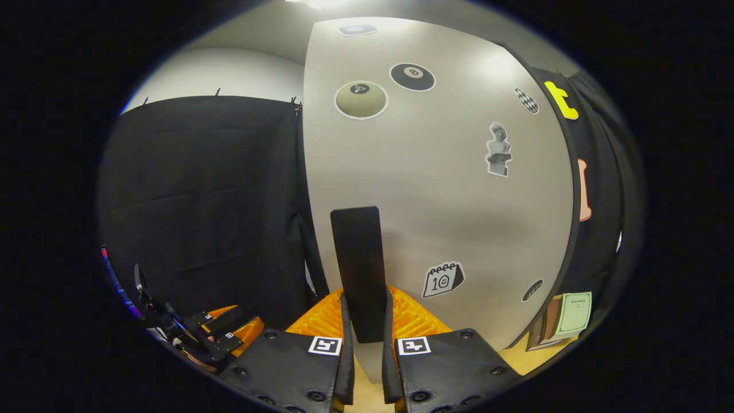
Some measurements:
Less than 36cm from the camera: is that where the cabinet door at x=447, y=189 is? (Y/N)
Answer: Y.
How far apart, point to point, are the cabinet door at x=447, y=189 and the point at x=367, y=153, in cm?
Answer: Around 7.7cm.
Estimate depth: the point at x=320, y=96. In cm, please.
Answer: Around 13.9cm.
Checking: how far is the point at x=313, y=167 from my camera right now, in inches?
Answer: Around 5.7in.
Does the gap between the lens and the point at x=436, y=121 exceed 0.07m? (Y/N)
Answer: Y.
